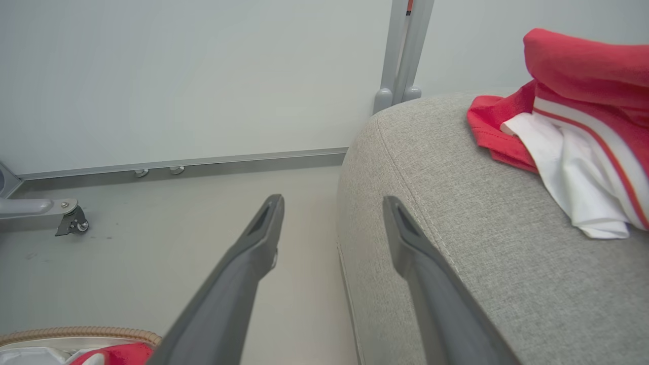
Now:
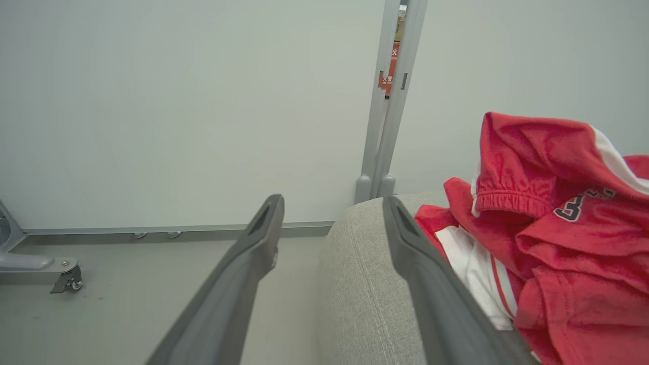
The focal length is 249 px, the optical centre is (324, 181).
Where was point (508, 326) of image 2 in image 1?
[624, 233]
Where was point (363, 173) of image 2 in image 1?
[382, 87]
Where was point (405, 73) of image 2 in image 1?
out of view
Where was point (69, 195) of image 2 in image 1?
[53, 133]
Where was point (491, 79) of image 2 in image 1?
out of view
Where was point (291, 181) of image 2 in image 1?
[298, 100]
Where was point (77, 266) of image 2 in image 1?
[78, 207]
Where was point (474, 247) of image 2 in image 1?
[566, 133]
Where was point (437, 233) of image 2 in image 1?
[506, 123]
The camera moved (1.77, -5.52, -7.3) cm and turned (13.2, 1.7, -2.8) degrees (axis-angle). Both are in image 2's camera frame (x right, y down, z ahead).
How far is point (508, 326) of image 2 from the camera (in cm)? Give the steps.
Same point in image 1: (624, 233)
Lens distortion: too large to triangulate
Depth by eye ≈ 20.5 cm
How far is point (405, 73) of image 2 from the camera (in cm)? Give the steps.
Same point in image 1: out of view, so can't triangulate
Depth by eye ≈ 55.4 cm
